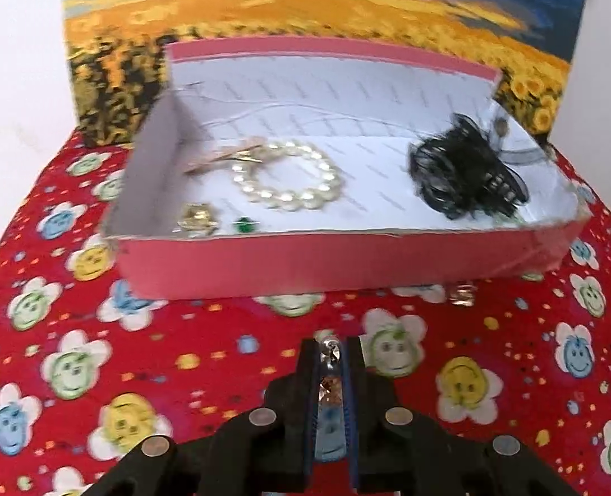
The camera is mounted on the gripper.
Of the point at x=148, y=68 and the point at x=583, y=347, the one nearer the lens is the point at x=583, y=347.
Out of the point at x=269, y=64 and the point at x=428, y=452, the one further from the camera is the point at x=269, y=64.
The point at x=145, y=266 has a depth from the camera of 15 centimetres.
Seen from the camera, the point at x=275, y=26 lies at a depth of 24 centimetres.
